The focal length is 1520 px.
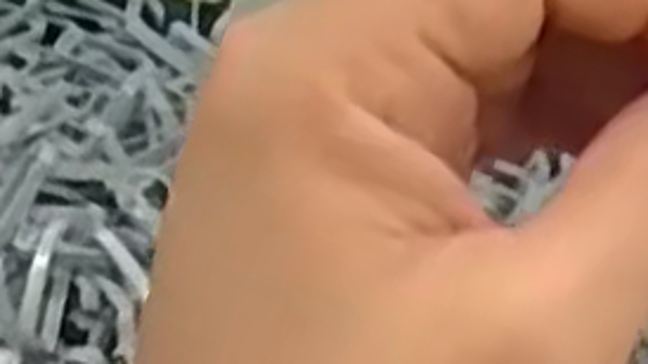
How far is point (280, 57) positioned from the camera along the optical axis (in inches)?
8.47

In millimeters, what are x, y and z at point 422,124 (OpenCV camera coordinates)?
(14, -9, 222)

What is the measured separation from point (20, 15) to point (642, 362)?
0.682 feet

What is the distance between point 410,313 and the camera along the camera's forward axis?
205mm

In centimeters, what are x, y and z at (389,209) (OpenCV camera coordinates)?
(0.9, 0.4, 21.3)

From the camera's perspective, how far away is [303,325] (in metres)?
0.21

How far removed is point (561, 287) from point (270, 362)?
0.04 metres

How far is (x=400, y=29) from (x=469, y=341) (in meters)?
0.05

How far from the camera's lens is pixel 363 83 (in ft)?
0.70

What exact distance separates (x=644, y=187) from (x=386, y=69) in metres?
0.04

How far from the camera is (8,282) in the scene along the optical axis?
1.108 feet

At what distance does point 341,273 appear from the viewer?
207 mm

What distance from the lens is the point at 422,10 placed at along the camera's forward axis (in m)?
0.22

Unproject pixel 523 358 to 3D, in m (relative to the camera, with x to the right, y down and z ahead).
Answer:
(0.027, 0.024, 0.204)

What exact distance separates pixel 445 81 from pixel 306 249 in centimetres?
3.4

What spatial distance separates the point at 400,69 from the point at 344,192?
0.068 feet

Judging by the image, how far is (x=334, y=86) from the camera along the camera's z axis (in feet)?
0.70

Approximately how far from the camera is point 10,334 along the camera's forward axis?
0.33m
